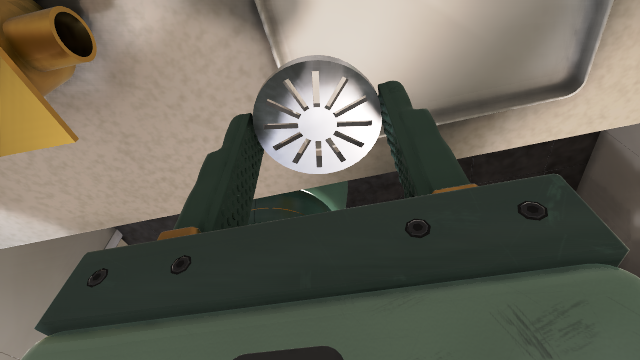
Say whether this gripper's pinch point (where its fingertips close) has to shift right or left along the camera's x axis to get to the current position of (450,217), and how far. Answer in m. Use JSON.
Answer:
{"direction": "right", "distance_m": 0.027}

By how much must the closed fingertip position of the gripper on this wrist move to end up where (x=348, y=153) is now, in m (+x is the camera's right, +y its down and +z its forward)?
(0.016, 0.017, 0.006)

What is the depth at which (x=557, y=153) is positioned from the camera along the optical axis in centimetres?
125.1

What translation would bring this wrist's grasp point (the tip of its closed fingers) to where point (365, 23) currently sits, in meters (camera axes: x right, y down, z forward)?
(0.033, -0.078, 0.064)

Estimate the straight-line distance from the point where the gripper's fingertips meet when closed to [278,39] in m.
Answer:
0.101

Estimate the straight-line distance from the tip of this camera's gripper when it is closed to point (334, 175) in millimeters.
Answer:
163

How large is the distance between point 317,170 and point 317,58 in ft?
0.189

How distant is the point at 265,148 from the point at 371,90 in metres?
0.058

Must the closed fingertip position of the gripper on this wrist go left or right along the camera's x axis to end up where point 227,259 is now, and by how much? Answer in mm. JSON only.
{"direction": "left", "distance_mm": 18}

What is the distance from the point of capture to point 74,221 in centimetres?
34.8

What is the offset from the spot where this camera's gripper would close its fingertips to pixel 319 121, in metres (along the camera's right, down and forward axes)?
(0.001, 0.004, -0.007)

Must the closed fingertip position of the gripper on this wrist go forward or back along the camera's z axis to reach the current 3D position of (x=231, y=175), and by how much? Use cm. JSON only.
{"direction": "back", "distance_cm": 3.7}

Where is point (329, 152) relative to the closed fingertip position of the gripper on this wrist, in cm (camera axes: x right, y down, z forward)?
(0.6, 1.7, 0.5)

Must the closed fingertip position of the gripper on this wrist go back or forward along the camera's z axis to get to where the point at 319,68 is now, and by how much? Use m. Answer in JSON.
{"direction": "back", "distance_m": 0.023}

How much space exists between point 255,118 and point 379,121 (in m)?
0.057

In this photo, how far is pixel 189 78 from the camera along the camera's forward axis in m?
0.241

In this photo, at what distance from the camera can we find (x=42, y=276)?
1.148 m

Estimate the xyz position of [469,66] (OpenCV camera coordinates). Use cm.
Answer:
(11.4, -8.6, 23.5)

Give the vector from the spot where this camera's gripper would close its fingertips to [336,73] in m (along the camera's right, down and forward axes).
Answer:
(0.008, -0.014, -0.021)

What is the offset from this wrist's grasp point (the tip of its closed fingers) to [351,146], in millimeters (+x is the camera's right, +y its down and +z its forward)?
(17, 14, 3)
